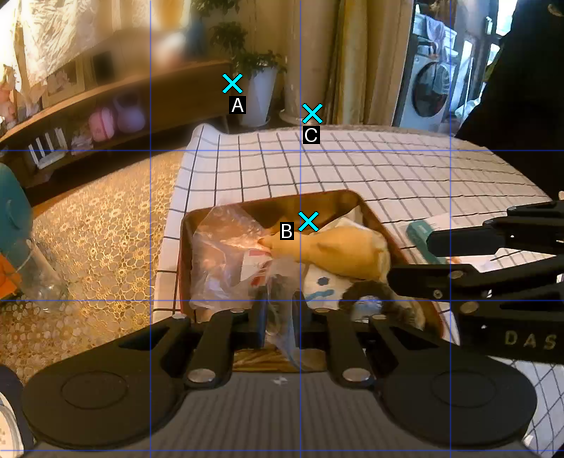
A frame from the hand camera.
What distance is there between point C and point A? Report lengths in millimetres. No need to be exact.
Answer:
Around 571 mm
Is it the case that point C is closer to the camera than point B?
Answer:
No
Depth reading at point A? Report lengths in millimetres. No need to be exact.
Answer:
Around 1367 mm
